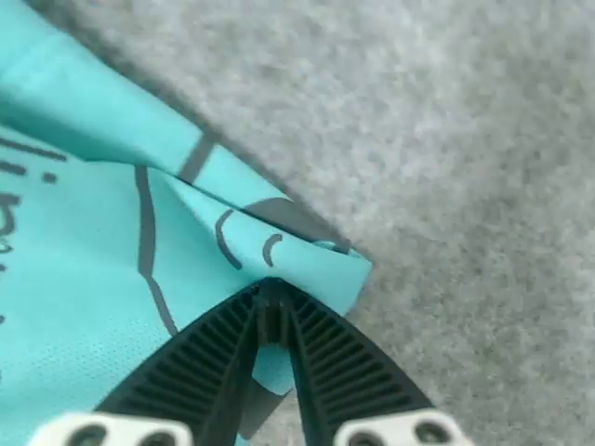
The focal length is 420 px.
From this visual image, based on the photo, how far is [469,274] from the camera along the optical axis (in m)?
0.132

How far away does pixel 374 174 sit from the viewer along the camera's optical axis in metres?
0.121

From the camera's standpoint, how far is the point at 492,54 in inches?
4.69

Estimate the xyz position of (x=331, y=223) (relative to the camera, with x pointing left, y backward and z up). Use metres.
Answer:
(-0.007, -0.122, 0.000)

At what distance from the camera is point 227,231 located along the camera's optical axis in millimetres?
112

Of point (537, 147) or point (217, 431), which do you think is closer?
point (217, 431)

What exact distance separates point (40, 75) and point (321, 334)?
0.088m

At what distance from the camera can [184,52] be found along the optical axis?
0.109 meters

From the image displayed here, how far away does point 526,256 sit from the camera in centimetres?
13.3

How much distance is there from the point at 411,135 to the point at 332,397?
0.244 ft

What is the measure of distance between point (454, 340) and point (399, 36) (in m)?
0.094

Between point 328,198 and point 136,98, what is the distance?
0.184 ft

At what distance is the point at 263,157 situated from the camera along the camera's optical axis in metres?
0.117

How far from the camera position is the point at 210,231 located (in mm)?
112

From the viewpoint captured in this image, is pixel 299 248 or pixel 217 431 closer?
pixel 217 431

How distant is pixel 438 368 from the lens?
5.38 inches

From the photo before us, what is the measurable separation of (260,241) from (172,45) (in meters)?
0.055

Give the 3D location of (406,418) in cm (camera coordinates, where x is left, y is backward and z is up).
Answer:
(-1.8, -7.5, -3.5)

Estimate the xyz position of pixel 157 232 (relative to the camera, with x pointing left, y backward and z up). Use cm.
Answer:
(3.9, -10.9, -0.2)
